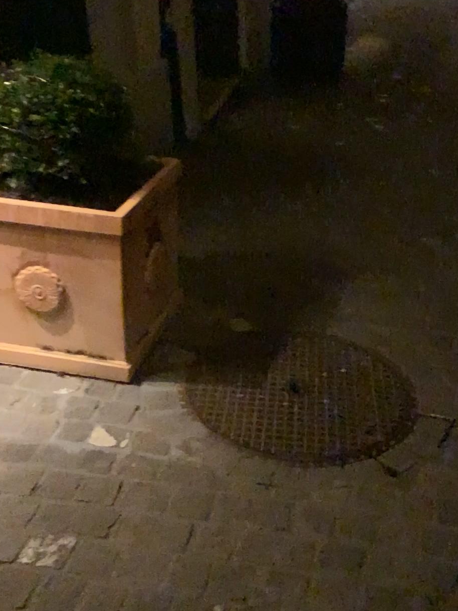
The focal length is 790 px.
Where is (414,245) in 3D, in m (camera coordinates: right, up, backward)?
(0.81, 0.26, -3.45)

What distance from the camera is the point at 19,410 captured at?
2.32 meters

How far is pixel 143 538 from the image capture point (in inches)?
73.7

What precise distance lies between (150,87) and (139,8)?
41 centimetres

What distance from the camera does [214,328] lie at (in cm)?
279

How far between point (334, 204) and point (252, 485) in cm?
218

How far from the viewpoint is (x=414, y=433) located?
2264 millimetres

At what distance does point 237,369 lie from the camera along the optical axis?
2567 mm

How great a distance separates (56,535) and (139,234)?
37.7 inches

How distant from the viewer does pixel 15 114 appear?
2249 mm

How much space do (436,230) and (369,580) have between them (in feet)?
7.17

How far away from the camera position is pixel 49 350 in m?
2.47

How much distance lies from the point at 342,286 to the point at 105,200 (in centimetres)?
116

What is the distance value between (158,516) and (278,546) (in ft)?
1.00

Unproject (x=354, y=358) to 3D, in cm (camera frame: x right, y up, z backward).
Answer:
(41, -17, -261)

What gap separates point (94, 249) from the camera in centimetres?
233

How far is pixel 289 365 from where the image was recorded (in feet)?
8.49

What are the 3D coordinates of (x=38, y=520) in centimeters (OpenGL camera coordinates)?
(-45, -51, -192)
